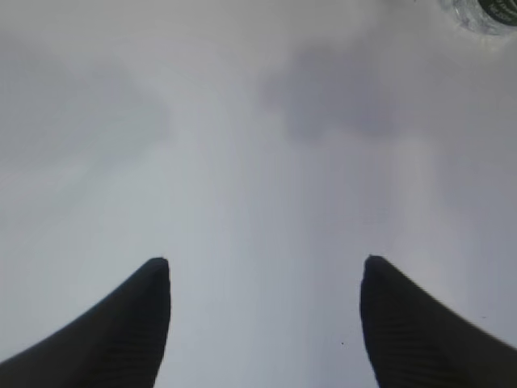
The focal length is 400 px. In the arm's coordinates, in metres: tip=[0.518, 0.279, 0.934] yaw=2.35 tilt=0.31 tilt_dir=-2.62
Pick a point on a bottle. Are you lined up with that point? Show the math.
Bottle: at (493, 18)
Going straight down, the gripper lands at: (244, 212)
Gap right in the image ≈ 0.156 m
Gap up in the image ≈ 0.125 m
Image right, in the arm's axes = (cos(yaw), sin(yaw)) = (cos(2.35), sin(2.35)) = (-0.703, 0.711)
Image up, in the arm's axes = (-sin(yaw), cos(yaw)) = (-0.711, -0.703)
Move = gap right * image right + gap up * image up = 0.156 * (-0.703, 0.711) + 0.125 * (-0.711, -0.703) = (-0.199, 0.023) m
New position = tip + move = (0.518, 0.279) + (-0.199, 0.023) = (0.319, 0.302) m
Length of the move = sqrt((-0.199)^2 + 0.023^2) = 0.200 m
Lined up (within 0.02 m)? 0.200 >= 0.02, so no
